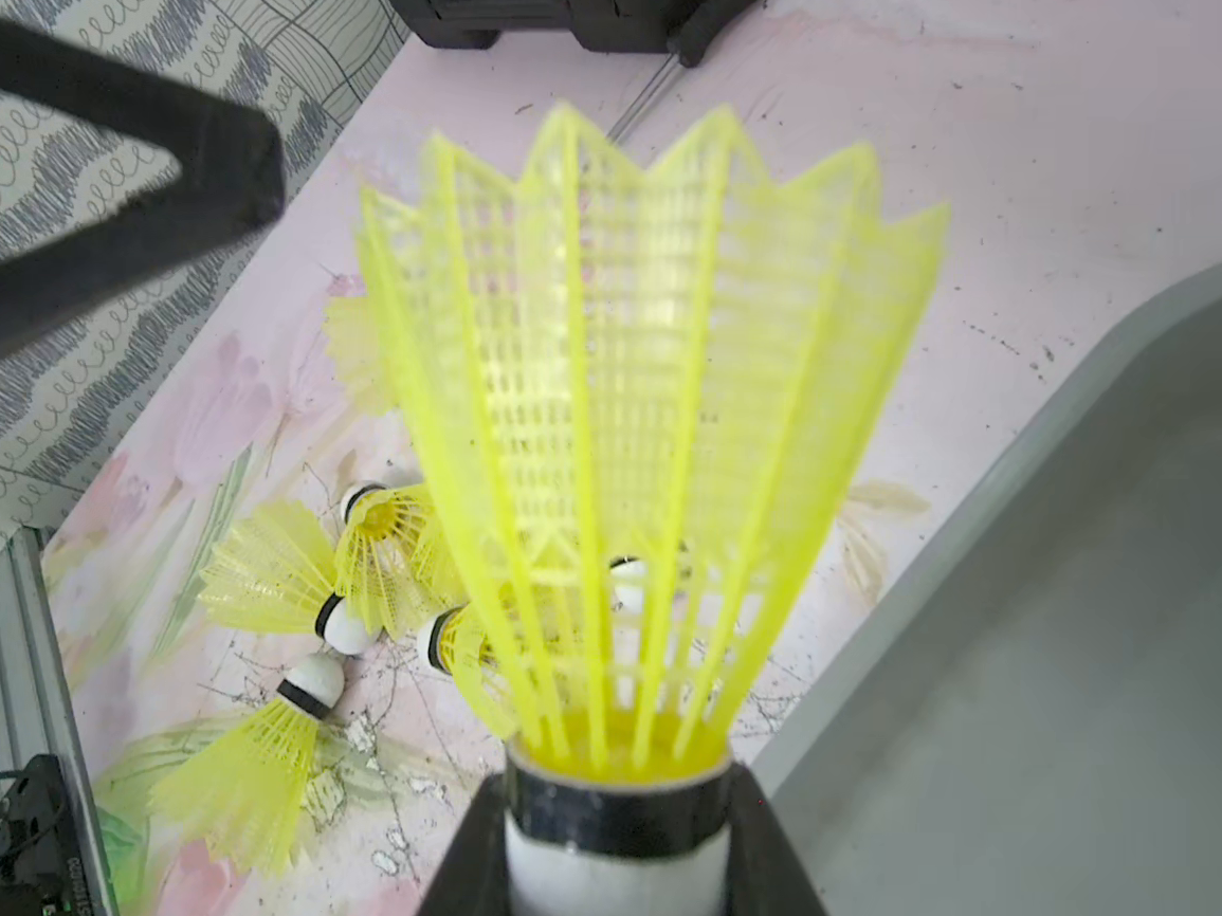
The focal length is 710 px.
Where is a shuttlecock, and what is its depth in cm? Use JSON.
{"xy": [272, 573], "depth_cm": 33.3}
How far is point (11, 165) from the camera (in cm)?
47.0
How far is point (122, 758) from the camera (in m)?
0.40
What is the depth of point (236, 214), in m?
0.11
